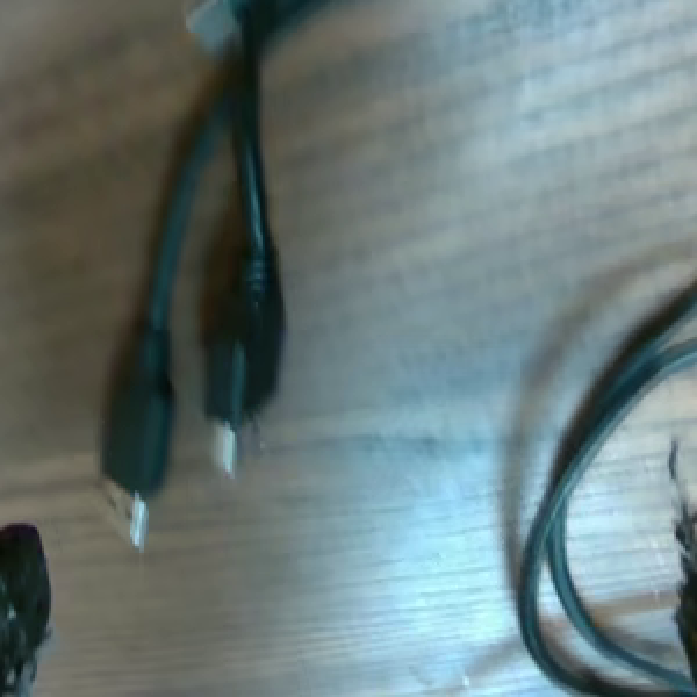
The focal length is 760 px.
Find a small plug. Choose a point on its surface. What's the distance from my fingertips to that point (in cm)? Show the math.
Where the fingertips would meet: at (366, 570), depth ≈ 9.5 cm
Small plug: at (142, 396), depth ≈ 15.8 cm
Ahead = object depth - fingertip depth = 15.8 - 9.5 = 6.3 cm
Right of the fingertips ≈ -4.7 cm
Down from the fingertips ≈ -1.4 cm
Straight-line distance = sqrt(ahead^2 + right^2 + down^2) = sqrt(6.3^2 + (-4.7)^2 + (-1.4)^2) = 8.0 cm
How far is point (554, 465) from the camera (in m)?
0.171
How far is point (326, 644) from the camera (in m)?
0.189
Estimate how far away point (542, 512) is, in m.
0.175
